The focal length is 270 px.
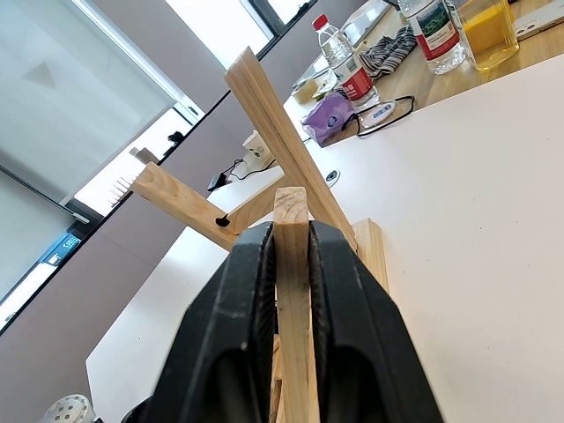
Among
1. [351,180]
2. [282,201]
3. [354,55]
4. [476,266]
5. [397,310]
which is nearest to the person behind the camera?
[397,310]

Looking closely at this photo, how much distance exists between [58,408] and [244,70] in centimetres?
51.7

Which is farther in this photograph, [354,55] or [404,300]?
[354,55]

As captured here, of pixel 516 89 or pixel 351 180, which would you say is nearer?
pixel 516 89

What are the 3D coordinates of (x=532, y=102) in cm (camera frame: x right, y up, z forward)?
(28.2, 13.3, 30.6)

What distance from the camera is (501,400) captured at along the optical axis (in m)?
0.170

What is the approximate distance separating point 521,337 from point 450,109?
340 mm

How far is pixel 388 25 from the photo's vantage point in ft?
3.168

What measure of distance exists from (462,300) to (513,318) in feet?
0.121

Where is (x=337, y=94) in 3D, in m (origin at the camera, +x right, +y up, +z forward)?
(0.118, 0.299, 0.650)

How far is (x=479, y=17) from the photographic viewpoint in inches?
15.27

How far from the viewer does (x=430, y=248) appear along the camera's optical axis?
279mm

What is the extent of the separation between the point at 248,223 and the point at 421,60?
1.951 feet

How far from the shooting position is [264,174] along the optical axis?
81.3cm

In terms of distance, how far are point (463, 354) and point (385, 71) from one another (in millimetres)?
703

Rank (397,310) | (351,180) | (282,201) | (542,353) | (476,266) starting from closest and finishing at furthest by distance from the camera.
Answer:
(397,310), (282,201), (542,353), (476,266), (351,180)

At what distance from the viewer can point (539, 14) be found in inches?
16.41

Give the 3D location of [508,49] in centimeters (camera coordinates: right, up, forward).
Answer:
(33.7, 25.9, 40.6)

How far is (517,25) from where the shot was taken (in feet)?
1.453

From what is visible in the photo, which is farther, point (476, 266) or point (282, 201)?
point (476, 266)

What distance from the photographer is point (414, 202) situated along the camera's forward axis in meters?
0.335

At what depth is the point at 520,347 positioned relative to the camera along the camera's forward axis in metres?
0.182

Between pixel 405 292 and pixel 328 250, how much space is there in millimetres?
225
